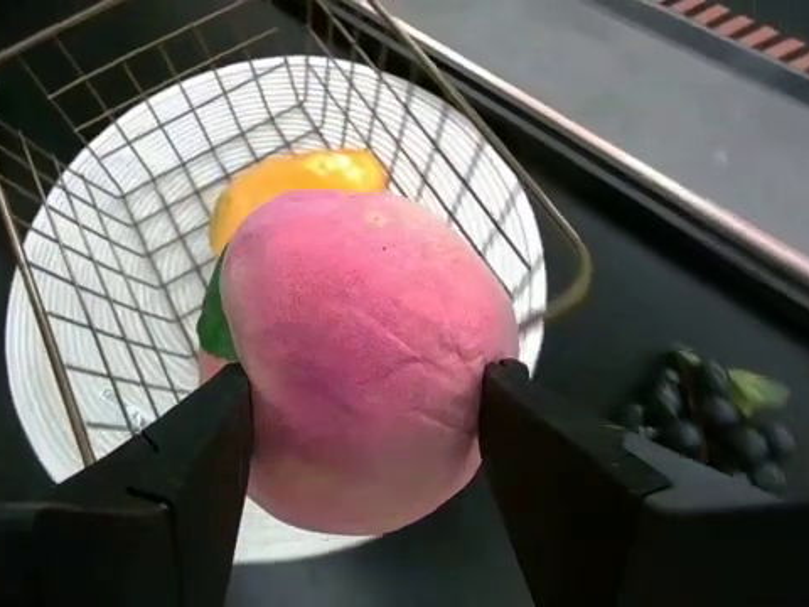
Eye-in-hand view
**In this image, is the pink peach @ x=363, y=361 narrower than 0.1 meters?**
Yes.

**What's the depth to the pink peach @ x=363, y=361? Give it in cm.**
9.8 centimeters.

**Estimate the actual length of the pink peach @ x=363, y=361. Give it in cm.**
6.9 centimeters.

